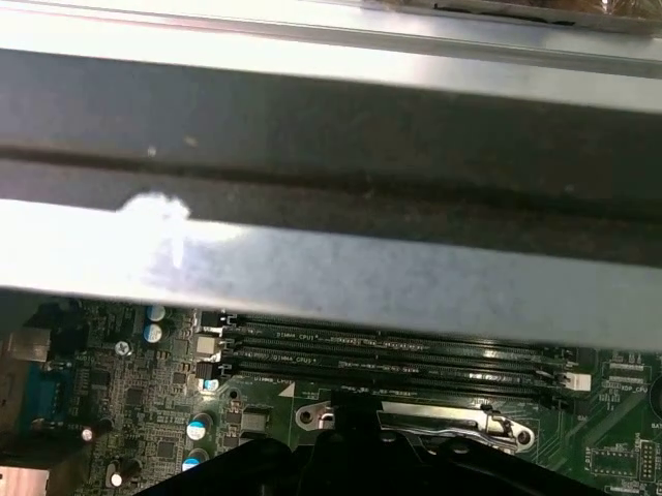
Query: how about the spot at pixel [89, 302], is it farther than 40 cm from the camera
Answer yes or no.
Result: No.
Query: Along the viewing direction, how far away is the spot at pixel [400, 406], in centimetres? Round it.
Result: Around 17 cm.
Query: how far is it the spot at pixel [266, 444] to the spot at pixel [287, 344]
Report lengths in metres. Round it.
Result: Around 0.07 m.
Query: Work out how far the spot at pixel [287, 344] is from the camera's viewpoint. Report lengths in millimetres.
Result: Around 177 mm.
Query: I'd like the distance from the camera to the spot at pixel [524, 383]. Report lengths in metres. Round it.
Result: Around 0.18 m.
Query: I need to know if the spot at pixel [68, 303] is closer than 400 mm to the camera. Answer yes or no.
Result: Yes.
